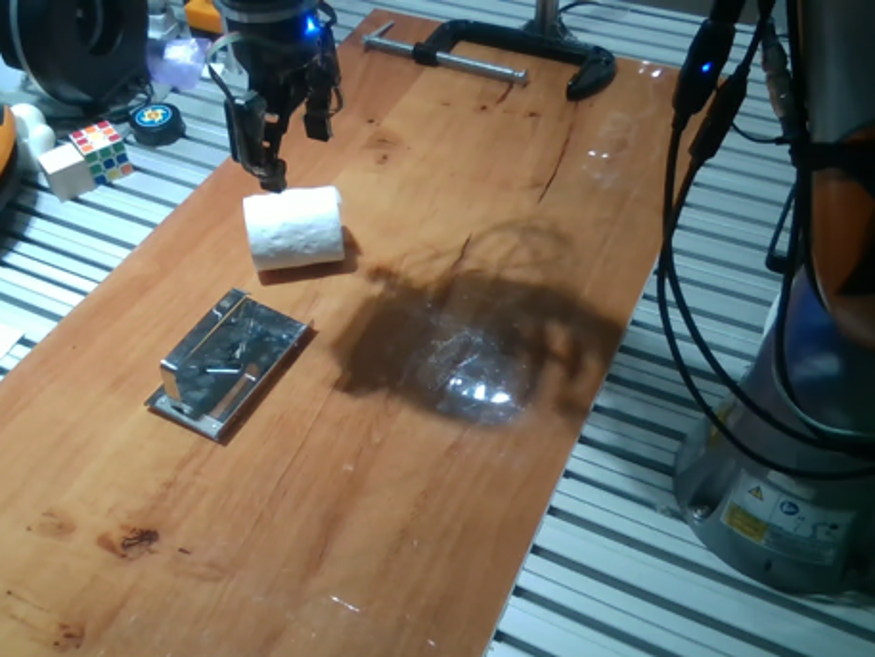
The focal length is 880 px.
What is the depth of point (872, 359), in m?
0.52
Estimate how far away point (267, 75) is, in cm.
72.4
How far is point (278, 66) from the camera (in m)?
0.72
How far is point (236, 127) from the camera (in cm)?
73.5
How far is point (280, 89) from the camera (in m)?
0.75
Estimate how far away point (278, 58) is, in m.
0.71
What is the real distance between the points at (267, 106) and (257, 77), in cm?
2.6
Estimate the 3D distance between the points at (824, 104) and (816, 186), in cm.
4.6
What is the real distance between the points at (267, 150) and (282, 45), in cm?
9.5
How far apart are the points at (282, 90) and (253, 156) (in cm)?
6.2
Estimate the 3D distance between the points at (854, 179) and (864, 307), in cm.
7.3
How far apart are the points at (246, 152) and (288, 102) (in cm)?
5.6
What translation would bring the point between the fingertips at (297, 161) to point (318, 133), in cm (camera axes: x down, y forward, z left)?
-3.2, 2.1, -1.8
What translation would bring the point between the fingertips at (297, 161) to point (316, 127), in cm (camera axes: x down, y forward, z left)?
-3.7, 1.7, -1.6
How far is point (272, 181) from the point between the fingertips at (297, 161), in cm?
5.1
